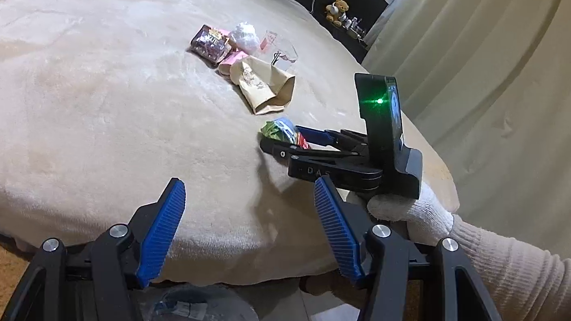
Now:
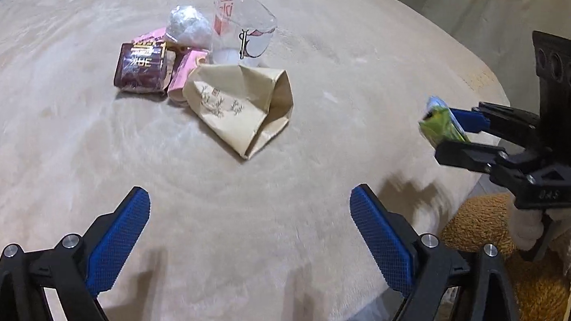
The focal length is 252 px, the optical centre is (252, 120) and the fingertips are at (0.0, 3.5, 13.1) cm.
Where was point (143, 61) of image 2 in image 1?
[213, 40]
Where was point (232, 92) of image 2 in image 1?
[260, 77]
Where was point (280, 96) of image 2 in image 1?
[285, 92]
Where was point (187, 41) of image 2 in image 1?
[242, 44]
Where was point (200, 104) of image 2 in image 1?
[240, 75]
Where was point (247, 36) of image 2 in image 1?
[278, 56]
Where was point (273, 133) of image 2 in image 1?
[274, 109]
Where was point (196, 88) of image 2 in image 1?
[242, 65]
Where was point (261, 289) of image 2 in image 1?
[238, 178]
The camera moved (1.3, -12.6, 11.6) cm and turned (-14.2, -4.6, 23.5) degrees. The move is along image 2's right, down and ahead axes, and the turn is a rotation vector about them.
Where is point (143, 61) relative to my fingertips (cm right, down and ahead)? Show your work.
Same point in image 1: (213, 40)
Lens distortion: small
Corrected for the turn = (213, 40) rotated by (14.2, 4.6, -23.5) degrees = (185, -11)
Parallax in y = -11 - 61 = -72 px
Pixels from centre = -11 - 120 = -131 px
Depth = (focal length * move down - pixels from centre * move ahead) / parallax = (252 * (-12.6) - (-131) * 11.6) / (-72) = (-3175.2 - (-1519.6)) / (-72) = -1655.6 / (-72) = 23.0 cm
Right of the camera ≈ -10.9 cm
Down from the camera ≈ -5.9 cm
From the fingertips = (right, down, depth) - fingertips = (-10.9, -5.9, 23.0) - (0.0, 3.5, 13.1) = (-10.9, -9.4, 9.9) cm
Is that point where the fingertips would close? no
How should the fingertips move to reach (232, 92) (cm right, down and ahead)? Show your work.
Same point in image 1: (260, 77)
Lens distortion: small
Corrected for the turn = (260, 77) rotated by (14.2, 4.6, -23.5) degrees = (249, 6)
Parallax in y = 6 - 92 = -86 px
Pixels from centre = 6 - 120 = -114 px
Depth = (focal length * move down - pixels from centre * move ahead) / parallax = (252 * (-12.6) - (-114) * 11.6) / (-86) = (-3175.2 - (-1322.4)) / (-86) = -1852.8 / (-86) = 21.5 cm
Right of the camera = (x - centre x) * depth / focal length = (232 - 252) * 21.5 / 252 = -1.7 cm
Down from the camera = (y - centre y) * depth / focal length = (92 - 120) * 21.5 / 252 = -2.4 cm
From the fingertips = (right, down, depth) - fingertips = (-1.7, -2.4, 21.5) - (0.0, 3.5, 13.1) = (-1.7, -5.9, 8.4) cm
Is that point where the fingertips would close? no
